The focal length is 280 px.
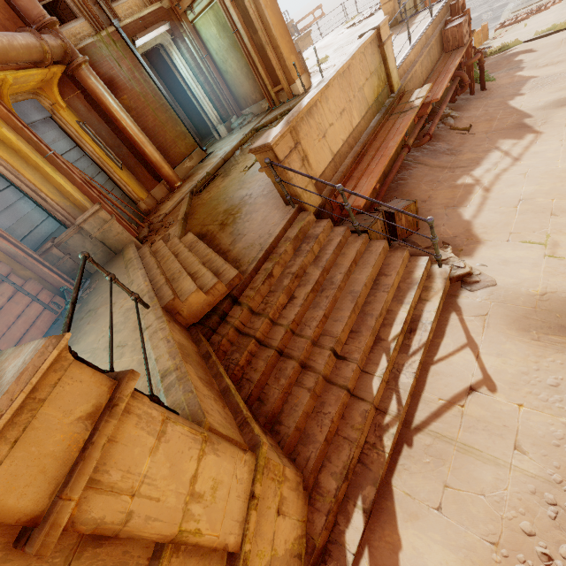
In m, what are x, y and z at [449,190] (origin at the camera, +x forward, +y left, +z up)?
(6.42, -3.78, 2.10)

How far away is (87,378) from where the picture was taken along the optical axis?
143cm

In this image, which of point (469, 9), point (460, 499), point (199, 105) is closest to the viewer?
point (460, 499)

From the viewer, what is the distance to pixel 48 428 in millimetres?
1249

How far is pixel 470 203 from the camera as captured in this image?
230 inches

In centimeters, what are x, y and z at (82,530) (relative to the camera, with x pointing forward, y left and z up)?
(127, 90, -111)

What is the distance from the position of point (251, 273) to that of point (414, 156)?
6293 mm

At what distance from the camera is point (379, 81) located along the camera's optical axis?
684cm

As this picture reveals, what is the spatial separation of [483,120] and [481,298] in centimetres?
772

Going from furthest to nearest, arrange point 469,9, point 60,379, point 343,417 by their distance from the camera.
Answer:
point 469,9
point 343,417
point 60,379

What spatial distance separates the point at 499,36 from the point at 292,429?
27.3 m

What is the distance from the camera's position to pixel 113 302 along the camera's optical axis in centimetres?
458

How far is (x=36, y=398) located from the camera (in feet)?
4.04

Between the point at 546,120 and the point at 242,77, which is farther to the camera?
the point at 242,77

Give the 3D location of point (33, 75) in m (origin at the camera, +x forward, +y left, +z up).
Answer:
(6.79, 5.99, 4.98)

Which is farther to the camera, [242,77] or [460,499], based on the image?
[242,77]

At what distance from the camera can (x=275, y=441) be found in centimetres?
330

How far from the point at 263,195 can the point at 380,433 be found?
16.5 ft

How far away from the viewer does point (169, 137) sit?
1051 cm

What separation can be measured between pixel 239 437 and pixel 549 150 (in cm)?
875

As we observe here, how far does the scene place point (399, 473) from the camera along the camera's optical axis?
311cm

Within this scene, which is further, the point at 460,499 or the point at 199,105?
the point at 199,105

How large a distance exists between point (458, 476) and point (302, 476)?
1.59 m
